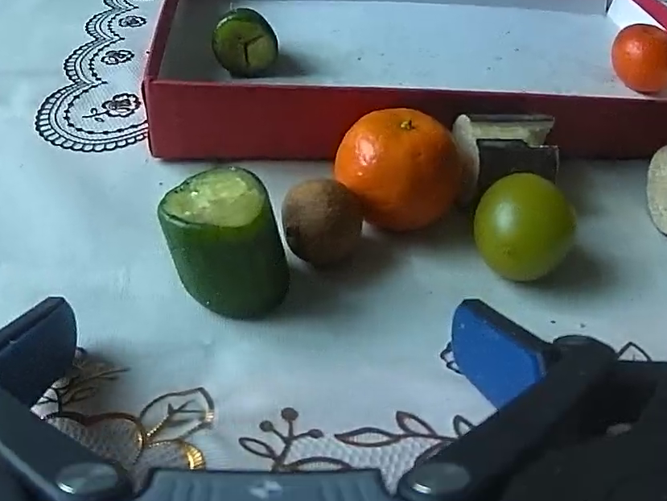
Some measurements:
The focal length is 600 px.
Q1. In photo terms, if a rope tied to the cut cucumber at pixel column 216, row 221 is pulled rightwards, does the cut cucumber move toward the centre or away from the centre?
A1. toward the centre

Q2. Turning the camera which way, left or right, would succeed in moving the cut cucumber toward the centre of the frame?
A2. left

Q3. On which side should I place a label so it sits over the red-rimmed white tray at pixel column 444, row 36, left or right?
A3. right

